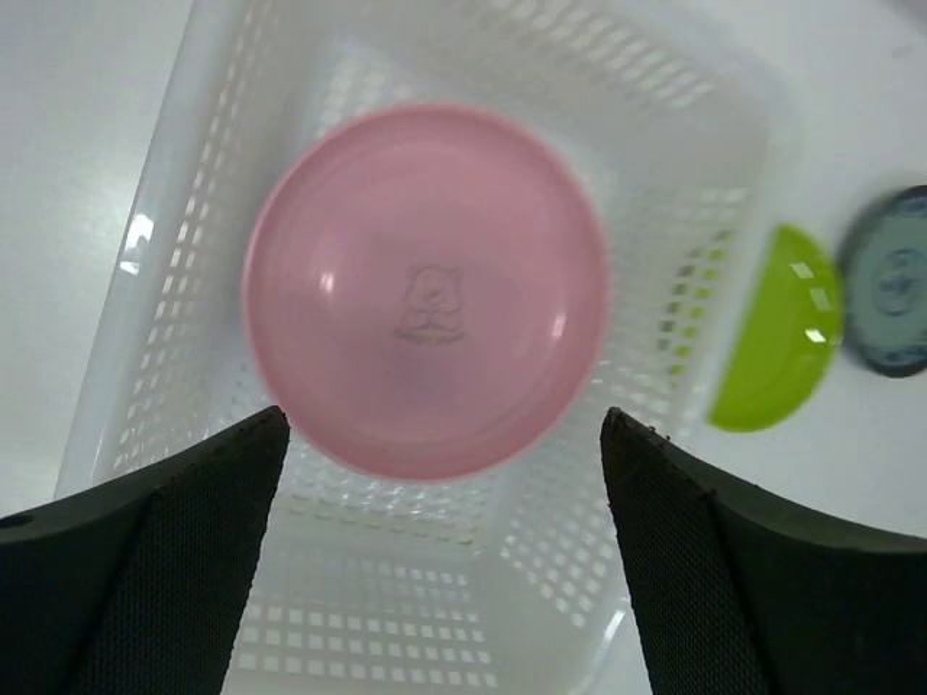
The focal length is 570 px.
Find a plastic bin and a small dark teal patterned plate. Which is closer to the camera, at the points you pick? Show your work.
Plastic bin: pixel (681, 188), depth ≈ 31.2 cm
Small dark teal patterned plate: pixel (891, 283), depth ≈ 44.8 cm
Compare the depths: 31.2 < 44.8
Closer: plastic bin
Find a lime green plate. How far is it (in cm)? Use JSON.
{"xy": [775, 340], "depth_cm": 41.9}
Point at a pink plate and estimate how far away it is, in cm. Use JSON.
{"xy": [428, 290], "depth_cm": 29.6}
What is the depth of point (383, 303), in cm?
29.3
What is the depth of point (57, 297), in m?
0.278
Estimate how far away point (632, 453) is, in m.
0.120
